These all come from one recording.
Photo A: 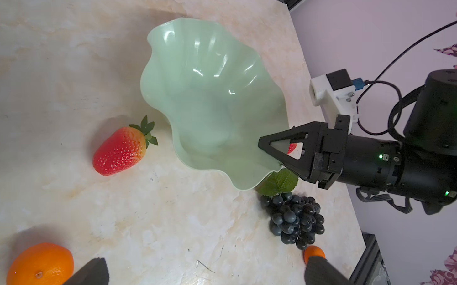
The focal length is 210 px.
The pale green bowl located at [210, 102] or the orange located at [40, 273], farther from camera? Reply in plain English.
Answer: My answer is the pale green bowl.
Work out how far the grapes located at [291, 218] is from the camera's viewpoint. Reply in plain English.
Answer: It's 13.3 in away.
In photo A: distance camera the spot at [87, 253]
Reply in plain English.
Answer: 7.6 in from the camera.
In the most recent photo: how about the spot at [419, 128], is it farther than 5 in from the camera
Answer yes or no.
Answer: Yes
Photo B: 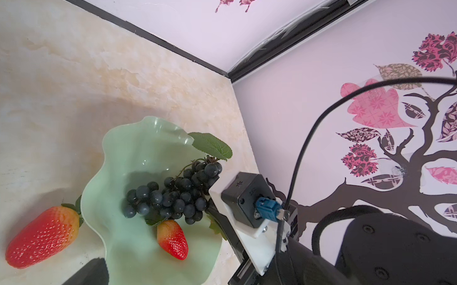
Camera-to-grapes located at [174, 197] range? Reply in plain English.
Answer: The grapes located at [174, 197] sit about 11.6 in away.
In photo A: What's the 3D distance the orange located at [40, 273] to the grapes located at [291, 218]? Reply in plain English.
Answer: Roughly 12.2 in in a straight line.
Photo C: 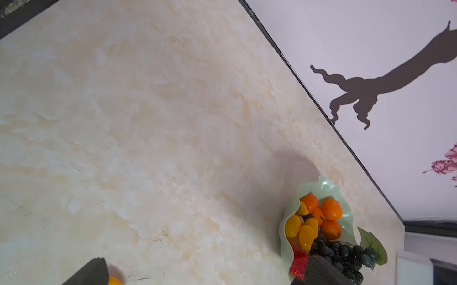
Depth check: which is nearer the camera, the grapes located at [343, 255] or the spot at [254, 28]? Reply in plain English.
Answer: The grapes located at [343, 255] are nearer.
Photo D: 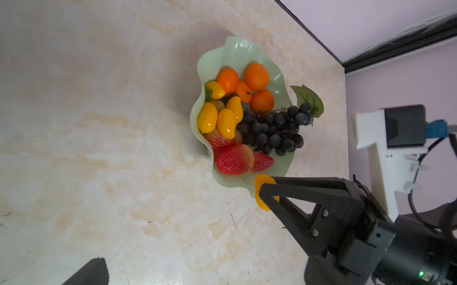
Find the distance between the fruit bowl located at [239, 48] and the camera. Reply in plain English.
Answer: Looks like 13.4 in.
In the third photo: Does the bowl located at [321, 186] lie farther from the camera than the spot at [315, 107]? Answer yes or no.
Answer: No
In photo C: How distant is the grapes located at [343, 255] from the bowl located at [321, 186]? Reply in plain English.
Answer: About 5.0 in, straight-line.
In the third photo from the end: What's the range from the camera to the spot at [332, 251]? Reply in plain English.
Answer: 26.5 in from the camera.
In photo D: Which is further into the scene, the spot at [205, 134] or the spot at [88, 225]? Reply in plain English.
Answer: The spot at [205, 134] is the farther one.
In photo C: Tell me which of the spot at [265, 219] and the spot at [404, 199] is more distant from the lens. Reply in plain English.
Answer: That would be the spot at [404, 199].
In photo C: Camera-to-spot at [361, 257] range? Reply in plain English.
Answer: 16.3 in, roughly.
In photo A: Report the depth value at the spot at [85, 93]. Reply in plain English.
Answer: Looks like 8.9 in.
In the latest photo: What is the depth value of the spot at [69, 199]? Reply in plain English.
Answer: Depth: 8.0 in.
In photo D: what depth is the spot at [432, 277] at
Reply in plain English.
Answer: I'd say 7.1 in.
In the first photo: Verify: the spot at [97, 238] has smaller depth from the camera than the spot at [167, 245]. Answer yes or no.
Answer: Yes
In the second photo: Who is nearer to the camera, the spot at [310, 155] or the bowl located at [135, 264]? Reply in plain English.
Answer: The closer one is the bowl located at [135, 264].
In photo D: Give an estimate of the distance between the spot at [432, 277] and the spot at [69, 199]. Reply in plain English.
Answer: It's about 13.0 in.
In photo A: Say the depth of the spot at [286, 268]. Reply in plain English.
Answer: Somewhere near 15.3 in.
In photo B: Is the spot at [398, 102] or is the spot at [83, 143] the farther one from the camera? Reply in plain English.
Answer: the spot at [398, 102]
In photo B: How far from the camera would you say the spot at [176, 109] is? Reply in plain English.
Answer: It's about 17.5 in away.
